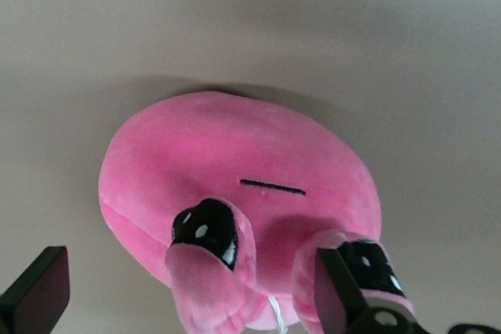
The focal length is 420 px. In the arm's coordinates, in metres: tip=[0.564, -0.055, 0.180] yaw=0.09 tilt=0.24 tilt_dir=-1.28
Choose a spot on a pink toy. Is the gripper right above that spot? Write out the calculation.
Pink toy: at (225, 188)
Spot straight below the gripper: (191, 268)
Gap right in the image ≈ 0.017 m
Gap up in the image ≈ 0.004 m
Image right, in the arm's axes = (cos(yaw), sin(yaw)) = (cos(0.09), sin(0.09)) = (0.996, 0.090)
Image up, in the arm's axes = (-sin(yaw), cos(yaw)) = (-0.090, 0.996)
Move = gap right * image right + gap up * image up = 0.017 * (0.996, 0.090) + 0.004 * (-0.090, 0.996) = (0.017, 0.006) m
Target = tip + move = (0.564, -0.055) + (0.017, 0.006) = (0.581, -0.049) m
Length of the move = sqrt(0.017^2 + 0.006^2) = 0.018 m
Lined up (within 0.02 m)? 0.018 < 0.02, so yes
